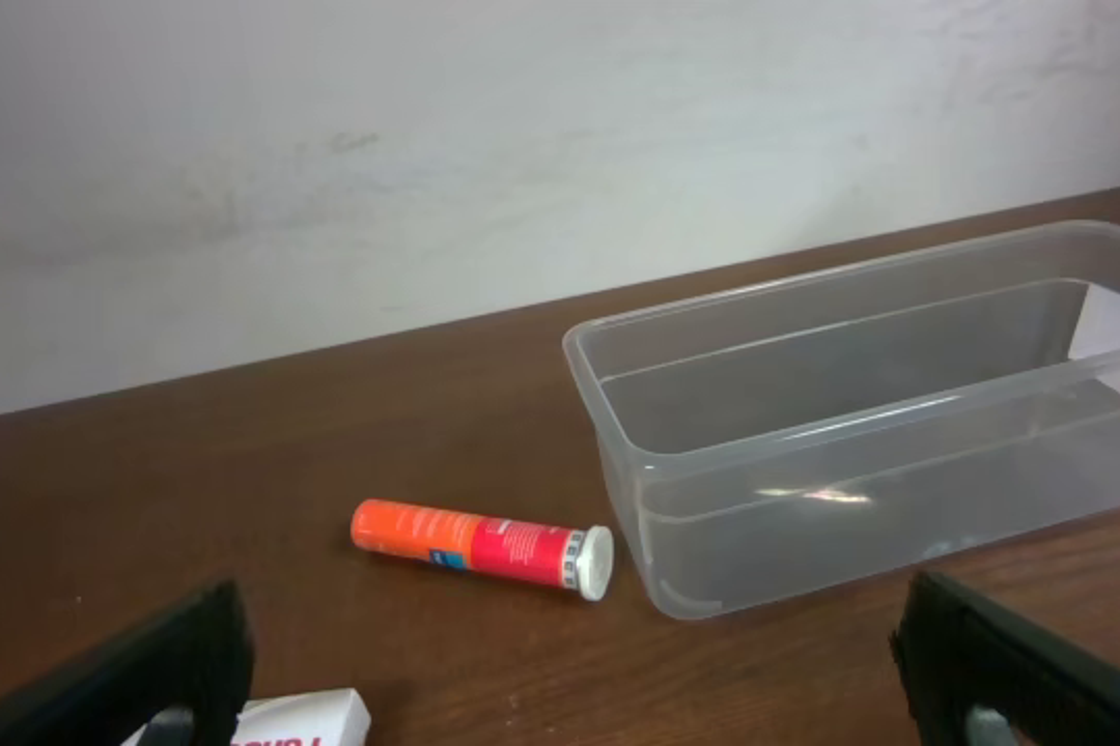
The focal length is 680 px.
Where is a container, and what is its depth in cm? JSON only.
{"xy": [865, 415], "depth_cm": 26.5}
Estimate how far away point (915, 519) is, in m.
0.308
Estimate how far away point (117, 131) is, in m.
0.516
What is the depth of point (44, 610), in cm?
36.5
